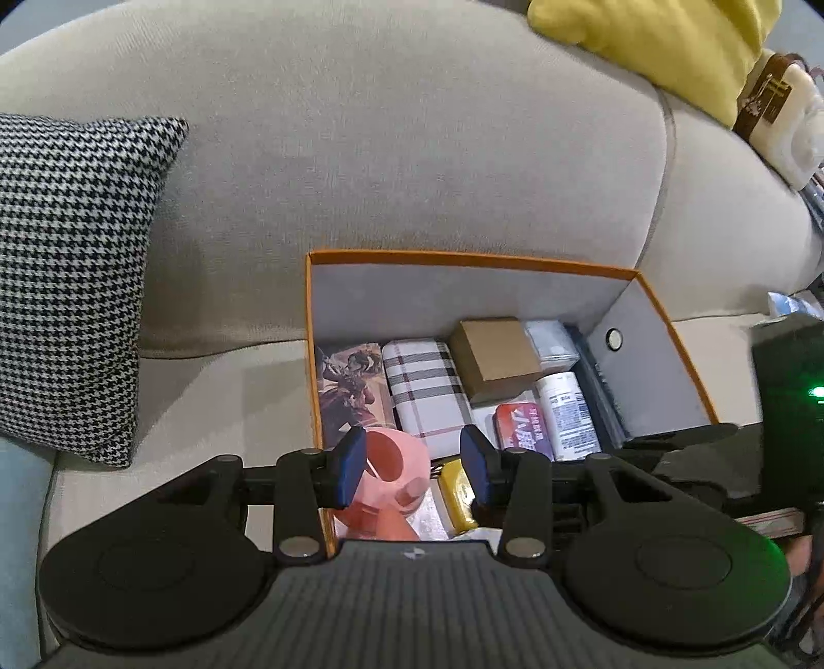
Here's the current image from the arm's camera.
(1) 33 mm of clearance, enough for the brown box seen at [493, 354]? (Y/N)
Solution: N
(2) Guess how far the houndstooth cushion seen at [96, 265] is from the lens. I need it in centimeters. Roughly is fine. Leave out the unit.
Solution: 15
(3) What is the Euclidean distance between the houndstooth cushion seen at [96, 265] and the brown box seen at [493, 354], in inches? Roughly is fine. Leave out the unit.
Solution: 11
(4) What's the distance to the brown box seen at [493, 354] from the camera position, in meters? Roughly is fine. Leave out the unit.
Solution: 0.30
